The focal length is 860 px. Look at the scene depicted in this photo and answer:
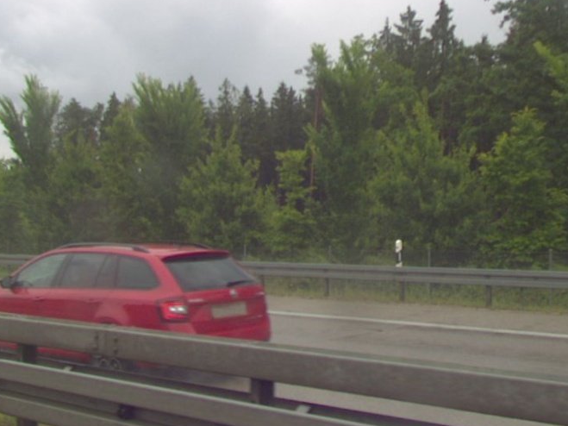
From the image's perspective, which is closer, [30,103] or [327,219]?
[327,219]

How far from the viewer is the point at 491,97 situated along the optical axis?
48658mm

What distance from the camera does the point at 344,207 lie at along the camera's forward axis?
23.4 metres

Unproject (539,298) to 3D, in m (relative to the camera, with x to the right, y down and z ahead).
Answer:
(11.66, 3.78, 39.40)

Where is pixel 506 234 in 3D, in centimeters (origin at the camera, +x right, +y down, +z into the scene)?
(530, 51, 2059)

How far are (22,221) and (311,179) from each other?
16.9 metres

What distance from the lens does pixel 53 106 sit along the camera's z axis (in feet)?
108

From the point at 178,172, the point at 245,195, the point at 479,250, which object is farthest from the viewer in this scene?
the point at 178,172

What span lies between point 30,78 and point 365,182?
49.4ft

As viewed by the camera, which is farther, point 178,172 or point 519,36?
point 519,36

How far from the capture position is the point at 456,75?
157 feet

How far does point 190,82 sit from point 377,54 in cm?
4129

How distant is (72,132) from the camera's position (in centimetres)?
3278

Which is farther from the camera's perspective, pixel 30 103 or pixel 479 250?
pixel 30 103

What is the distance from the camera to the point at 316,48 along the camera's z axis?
913 inches

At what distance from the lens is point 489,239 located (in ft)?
67.6

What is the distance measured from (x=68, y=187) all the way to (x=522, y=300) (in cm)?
2125

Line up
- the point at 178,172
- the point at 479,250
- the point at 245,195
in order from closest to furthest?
1. the point at 479,250
2. the point at 245,195
3. the point at 178,172

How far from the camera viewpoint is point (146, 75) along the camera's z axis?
2696 centimetres

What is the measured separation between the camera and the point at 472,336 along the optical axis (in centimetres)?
677

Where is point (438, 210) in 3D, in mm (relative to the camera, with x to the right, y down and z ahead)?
(3680, -52, 20585)

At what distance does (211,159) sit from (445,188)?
9.79 meters

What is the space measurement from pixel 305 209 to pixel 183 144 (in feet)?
17.1
